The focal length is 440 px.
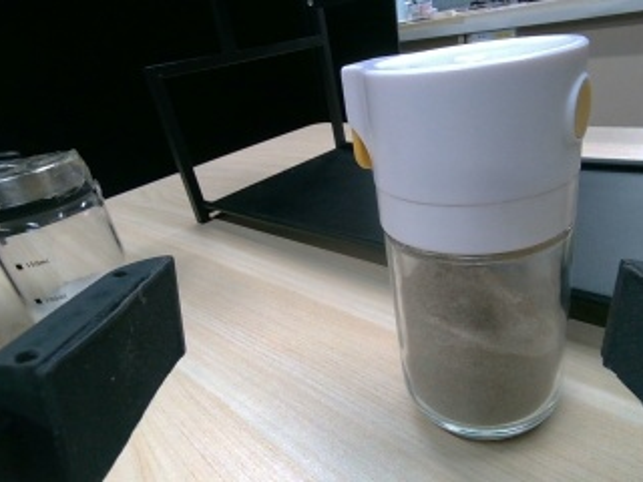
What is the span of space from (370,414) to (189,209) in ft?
1.149

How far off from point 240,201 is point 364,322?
235 mm

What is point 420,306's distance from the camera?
0.148m

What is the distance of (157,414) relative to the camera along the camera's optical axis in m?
0.213

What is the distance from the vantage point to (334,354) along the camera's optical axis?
22.6 cm

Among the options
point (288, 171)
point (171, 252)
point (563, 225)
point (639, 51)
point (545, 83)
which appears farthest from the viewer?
point (639, 51)

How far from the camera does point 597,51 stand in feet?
4.385

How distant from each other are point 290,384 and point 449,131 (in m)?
0.148

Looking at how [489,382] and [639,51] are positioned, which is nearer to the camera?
[489,382]

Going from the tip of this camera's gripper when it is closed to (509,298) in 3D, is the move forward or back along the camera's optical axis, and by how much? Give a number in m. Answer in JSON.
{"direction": "forward", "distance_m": 0.023}

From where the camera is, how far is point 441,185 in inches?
4.82

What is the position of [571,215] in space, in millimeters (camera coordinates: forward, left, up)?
(132, -79, 8)

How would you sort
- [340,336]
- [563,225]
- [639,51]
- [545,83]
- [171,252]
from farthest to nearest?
[639,51] → [171,252] → [340,336] → [563,225] → [545,83]

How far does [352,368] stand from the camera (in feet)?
0.701

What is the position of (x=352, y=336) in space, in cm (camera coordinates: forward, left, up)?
(23.6, -1.7, -5.2)

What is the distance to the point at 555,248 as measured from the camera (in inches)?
5.18

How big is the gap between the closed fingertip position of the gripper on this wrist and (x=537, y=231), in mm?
51

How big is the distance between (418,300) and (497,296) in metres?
0.026

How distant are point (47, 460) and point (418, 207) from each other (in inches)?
4.08

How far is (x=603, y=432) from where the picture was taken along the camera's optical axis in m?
0.155

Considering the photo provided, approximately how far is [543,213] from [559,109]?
30 millimetres

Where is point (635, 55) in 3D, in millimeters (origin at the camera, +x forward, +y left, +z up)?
(1271, -964, 571)

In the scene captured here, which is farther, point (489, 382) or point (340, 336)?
point (340, 336)

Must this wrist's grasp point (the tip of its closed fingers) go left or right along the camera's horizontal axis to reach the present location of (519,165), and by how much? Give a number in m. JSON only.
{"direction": "right", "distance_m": 0.037}

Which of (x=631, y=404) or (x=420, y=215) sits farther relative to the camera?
(x=631, y=404)

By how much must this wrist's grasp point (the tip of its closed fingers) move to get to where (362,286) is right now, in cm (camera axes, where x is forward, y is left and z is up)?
(16.7, -1.1, -2.2)

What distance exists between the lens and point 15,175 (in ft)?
0.821
